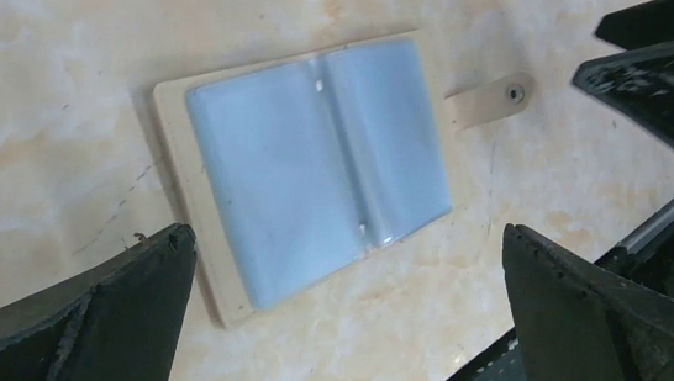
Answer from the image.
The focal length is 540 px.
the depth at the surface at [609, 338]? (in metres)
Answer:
0.089 m.
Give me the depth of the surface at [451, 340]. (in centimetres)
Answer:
Looks like 30.0 cm.
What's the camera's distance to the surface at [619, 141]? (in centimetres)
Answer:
The camera is 41.0 cm from the surface at [619, 141].
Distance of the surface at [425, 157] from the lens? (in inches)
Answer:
Roughly 11.2 in from the viewpoint.
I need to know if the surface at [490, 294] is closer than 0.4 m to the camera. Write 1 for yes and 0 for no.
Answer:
1
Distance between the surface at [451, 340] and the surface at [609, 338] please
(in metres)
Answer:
My estimate is 0.220 m.
